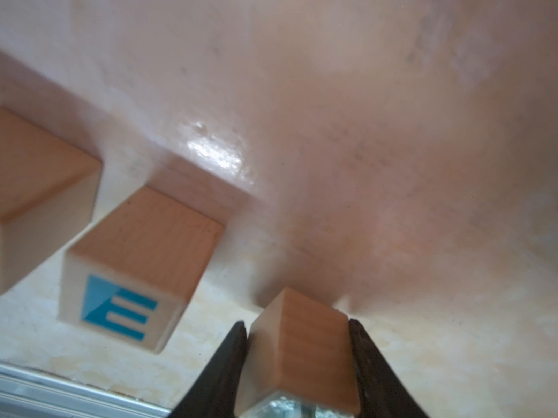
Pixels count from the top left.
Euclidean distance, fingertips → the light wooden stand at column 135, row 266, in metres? Around 0.065 metres.
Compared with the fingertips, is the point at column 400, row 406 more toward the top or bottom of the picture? Bottom.
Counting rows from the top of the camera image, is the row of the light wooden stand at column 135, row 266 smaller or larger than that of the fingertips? Smaller.
